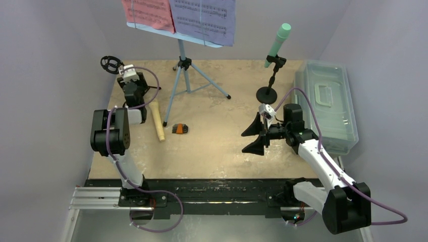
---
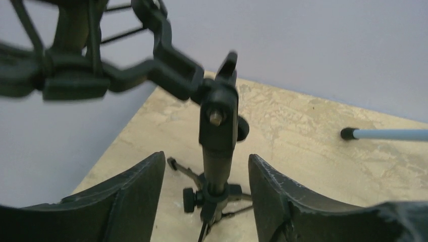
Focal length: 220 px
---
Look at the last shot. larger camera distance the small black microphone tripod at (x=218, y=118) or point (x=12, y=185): point (x=12, y=185)
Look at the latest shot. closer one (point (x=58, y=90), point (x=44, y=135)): point (x=58, y=90)
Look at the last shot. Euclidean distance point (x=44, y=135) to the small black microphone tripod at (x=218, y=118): 236 mm
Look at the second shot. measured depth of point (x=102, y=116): 313 mm
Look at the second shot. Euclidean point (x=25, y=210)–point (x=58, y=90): 37 mm
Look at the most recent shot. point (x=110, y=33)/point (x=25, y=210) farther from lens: point (x=110, y=33)
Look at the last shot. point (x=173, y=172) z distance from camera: 290 mm
